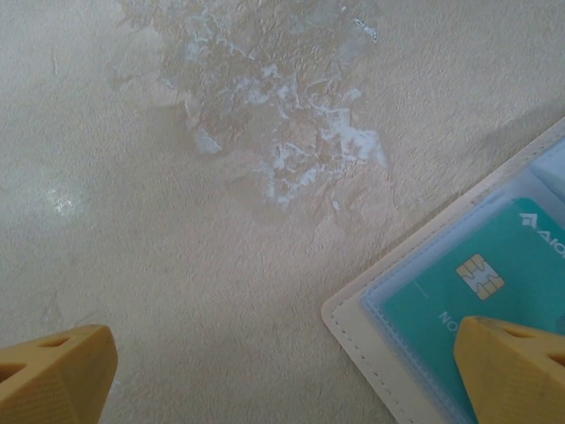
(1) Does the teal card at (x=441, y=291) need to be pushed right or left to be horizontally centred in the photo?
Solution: left
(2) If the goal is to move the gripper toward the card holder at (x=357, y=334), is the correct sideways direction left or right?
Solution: right
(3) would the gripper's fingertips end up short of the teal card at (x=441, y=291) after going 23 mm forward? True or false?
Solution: false
